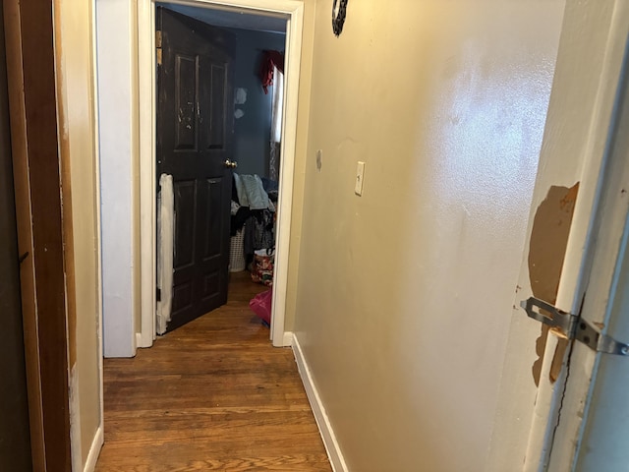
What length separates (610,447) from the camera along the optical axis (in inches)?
20.2

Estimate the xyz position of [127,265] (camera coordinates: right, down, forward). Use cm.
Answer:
(-97, 15, 247)

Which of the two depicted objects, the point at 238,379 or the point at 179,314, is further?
the point at 179,314

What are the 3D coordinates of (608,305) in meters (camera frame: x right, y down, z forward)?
(0.30, 0.07, 0.48)

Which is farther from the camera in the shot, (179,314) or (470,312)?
(179,314)

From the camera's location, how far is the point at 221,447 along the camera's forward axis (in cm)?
189

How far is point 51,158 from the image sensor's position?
1142 millimetres

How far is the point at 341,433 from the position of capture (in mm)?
1751

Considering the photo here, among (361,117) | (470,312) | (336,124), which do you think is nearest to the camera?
(470,312)

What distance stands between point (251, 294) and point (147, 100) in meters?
1.71

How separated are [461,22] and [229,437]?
1.73 meters

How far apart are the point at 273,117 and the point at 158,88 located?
1.99 metres

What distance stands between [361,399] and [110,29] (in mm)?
1969

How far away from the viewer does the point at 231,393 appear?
89.7 inches

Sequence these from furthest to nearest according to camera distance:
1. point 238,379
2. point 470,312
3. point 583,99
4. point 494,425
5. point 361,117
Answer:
point 238,379 > point 361,117 > point 470,312 > point 494,425 > point 583,99

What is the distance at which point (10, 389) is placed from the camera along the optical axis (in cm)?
107

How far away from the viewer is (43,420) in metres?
1.25

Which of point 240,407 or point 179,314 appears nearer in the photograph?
point 240,407

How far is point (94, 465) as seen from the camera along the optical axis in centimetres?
172

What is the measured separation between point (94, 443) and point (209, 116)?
1896 millimetres

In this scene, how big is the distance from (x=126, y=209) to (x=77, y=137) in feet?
3.46

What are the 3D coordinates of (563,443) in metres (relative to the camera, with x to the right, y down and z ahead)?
(0.28, 0.23, 0.54)

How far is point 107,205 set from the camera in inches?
93.6
